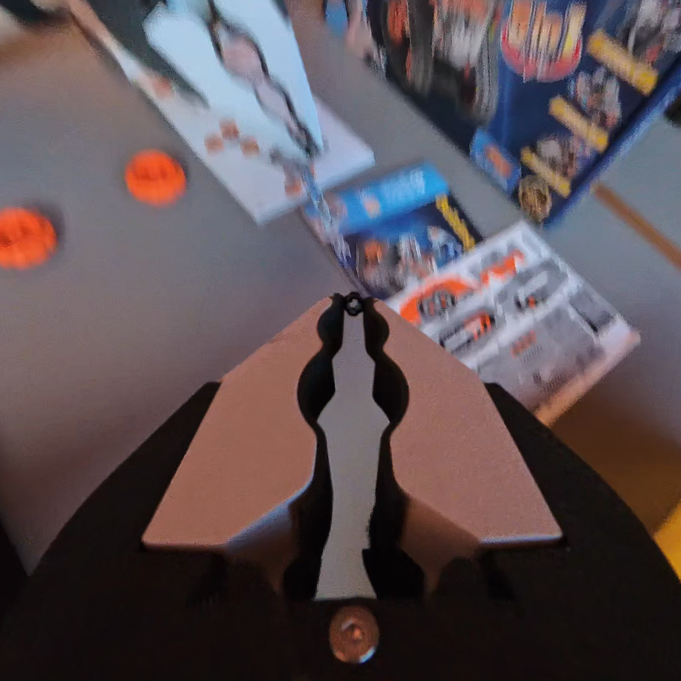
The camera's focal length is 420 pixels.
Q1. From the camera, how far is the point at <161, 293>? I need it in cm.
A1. 29.2cm.

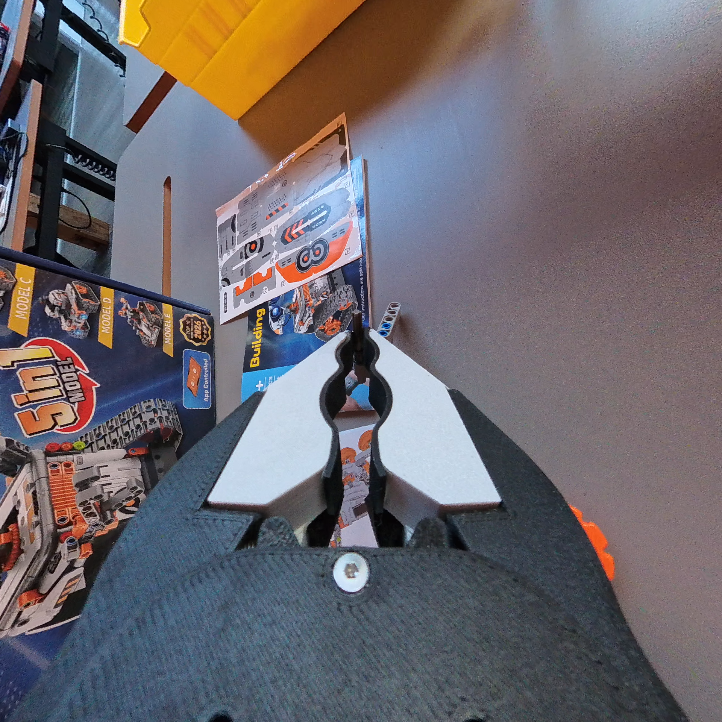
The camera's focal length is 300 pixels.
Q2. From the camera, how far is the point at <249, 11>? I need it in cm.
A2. 24.1cm.

